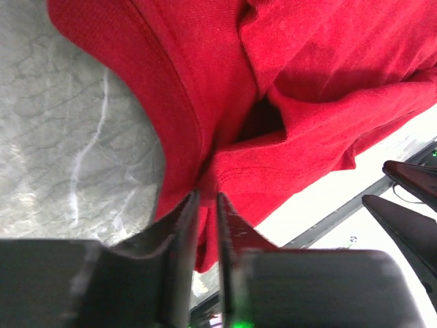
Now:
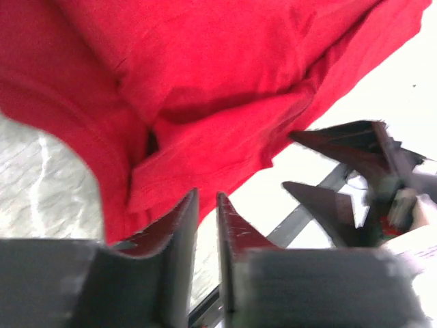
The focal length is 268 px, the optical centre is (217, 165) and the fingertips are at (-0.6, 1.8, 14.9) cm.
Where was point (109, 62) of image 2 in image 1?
out of view
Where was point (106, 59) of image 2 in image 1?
out of view
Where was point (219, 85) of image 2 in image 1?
[351, 52]
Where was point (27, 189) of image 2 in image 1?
[70, 157]
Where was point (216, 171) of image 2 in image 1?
[306, 167]
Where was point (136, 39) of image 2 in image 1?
out of view
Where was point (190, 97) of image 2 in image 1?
[317, 60]
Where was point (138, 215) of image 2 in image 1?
[204, 206]
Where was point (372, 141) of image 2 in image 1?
out of view
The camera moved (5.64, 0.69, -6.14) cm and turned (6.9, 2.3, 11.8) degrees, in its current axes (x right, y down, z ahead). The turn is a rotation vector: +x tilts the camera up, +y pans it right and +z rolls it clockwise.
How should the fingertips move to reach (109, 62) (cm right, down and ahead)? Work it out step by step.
Match in image 1: out of view, so can't triangulate
Estimated depth ≈ 14.7 cm
Right of the camera = (x - centre x) * depth / focal length = (109 - 217) * 14.7 / 268 = -5.9 cm
Down from the camera = (y - centre y) * depth / focal length = (62 - 165) * 14.7 / 268 = -5.6 cm
Offset = (right, down, depth) - fingertips = (-5.9, -5.6, 14.7) - (-0.6, 1.8, 14.9) = (-5.3, -7.4, -0.2) cm
Between the fingers? no
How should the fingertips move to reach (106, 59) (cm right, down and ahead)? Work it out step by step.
Match in image 1: out of view, so can't triangulate
Estimated depth ≈ 14.5 cm
Right of the camera = (x - centre x) * depth / focal length = (106 - 217) * 14.5 / 268 = -6.0 cm
Down from the camera = (y - centre y) * depth / focal length = (59 - 165) * 14.5 / 268 = -5.7 cm
Offset = (right, down, depth) - fingertips = (-6.0, -5.7, 14.5) - (-0.6, 1.8, 14.9) = (-5.4, -7.5, -0.4) cm
Between the fingers? no
